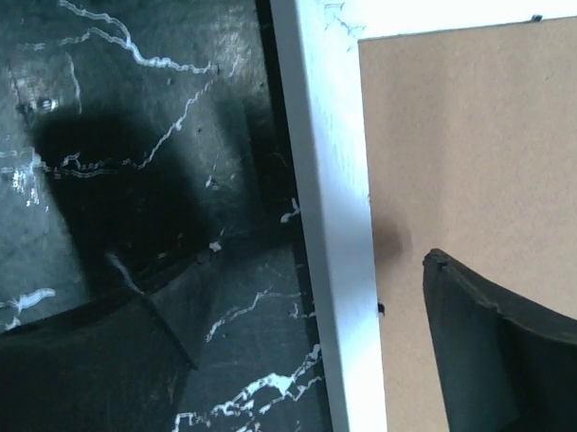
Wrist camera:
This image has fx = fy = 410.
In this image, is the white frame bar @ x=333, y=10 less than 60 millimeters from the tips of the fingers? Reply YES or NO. NO
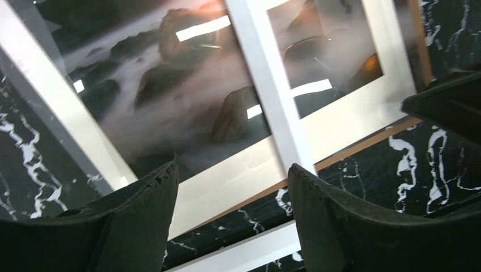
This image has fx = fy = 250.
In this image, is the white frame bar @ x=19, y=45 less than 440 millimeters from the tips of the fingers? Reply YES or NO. YES
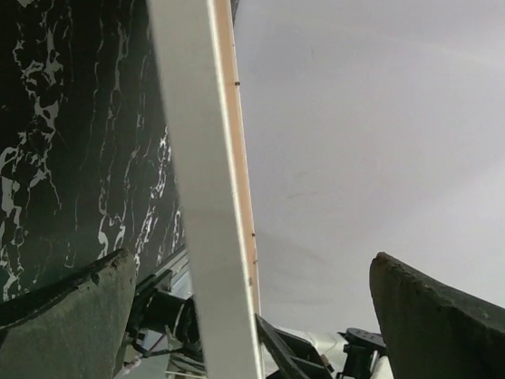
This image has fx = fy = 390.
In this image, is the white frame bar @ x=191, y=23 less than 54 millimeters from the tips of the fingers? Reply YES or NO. NO
